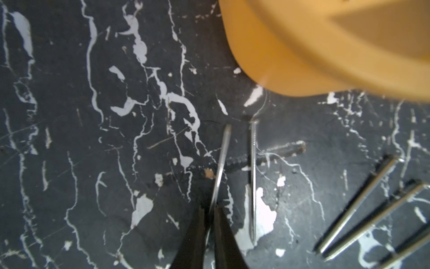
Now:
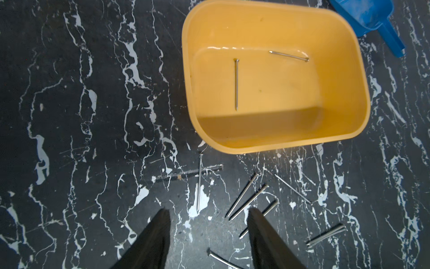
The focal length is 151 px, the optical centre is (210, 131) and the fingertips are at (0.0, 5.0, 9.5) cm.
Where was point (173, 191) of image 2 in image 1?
[200, 200]
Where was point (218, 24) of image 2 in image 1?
out of view
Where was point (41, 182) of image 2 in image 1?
out of view
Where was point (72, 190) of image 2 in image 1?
[26, 204]
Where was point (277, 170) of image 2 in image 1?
out of view
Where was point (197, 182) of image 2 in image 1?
[249, 182]
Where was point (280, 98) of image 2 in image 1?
out of view
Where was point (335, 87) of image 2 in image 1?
out of view
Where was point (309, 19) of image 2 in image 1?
out of view
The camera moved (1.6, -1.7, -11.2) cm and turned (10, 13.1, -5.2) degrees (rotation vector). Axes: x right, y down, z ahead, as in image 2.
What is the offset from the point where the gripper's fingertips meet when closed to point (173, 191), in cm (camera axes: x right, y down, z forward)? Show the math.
Same point in image 1: (200, 200)
Lens distortion: small
With the camera's turn undone = (200, 200) rotated by (-10, -13.1, 5.2) degrees = (152, 237)
Disparity in y = 237 - 191 = 46 px
Pixels from centre = 237 - 131 = 106 px
Depth = (focal length × move down - pixels from centre × move ahead) / disparity = (151 × (-1.7) - 106 × (-11.2)) / 46 = (-256.7 - (-1187.2)) / 46 = 930.5 / 46 = 20.2 cm
Right of the camera ≈ -5.0 cm
Down from the camera ≈ 7.5 cm
From the fingertips = (right, down, depth) - fingertips = (-5.0, 7.5, 20.2) - (0.0, 5.0, 9.5) = (-5.0, 2.5, 10.7) cm
Would the fingertips close on that exact spot? no
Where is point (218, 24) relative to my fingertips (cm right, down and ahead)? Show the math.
Same point in image 1: out of view, so can't triangulate
Estimated depth ≈ 18.8 cm
Right of the camera ≈ 1.1 cm
Down from the camera ≈ -12.6 cm
From the fingertips = (right, down, depth) - fingertips = (1.1, -12.6, 18.8) - (0.0, 5.0, 9.5) = (1.1, -17.6, 9.3) cm
Would the fingertips close on that exact spot? no
